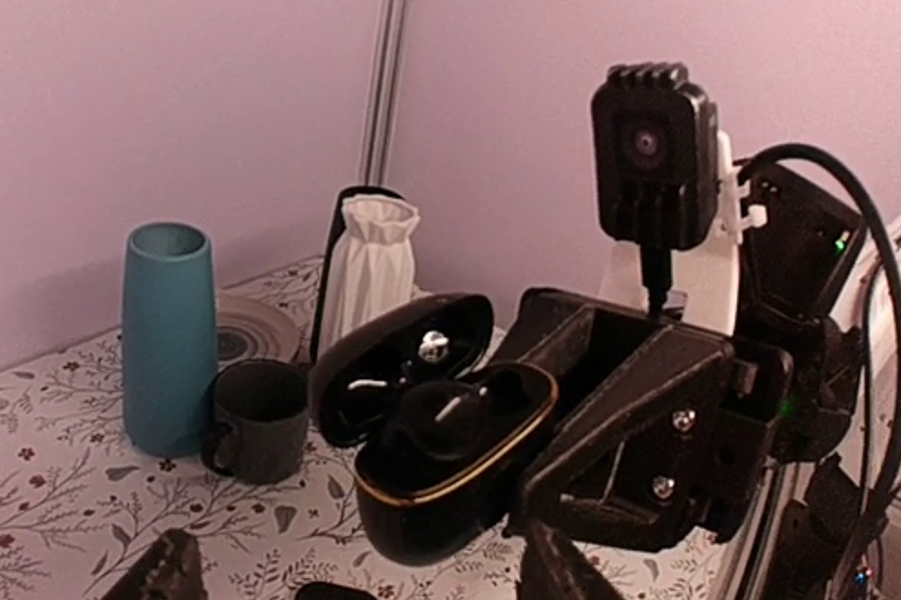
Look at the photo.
gripper translation to the open case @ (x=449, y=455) (centimeters) = right by 2; up by 0; forward by 2
approach-axis distance from the jaw tips to the teal vase (centimeters) = 35
required lateral move for the teal vase = left
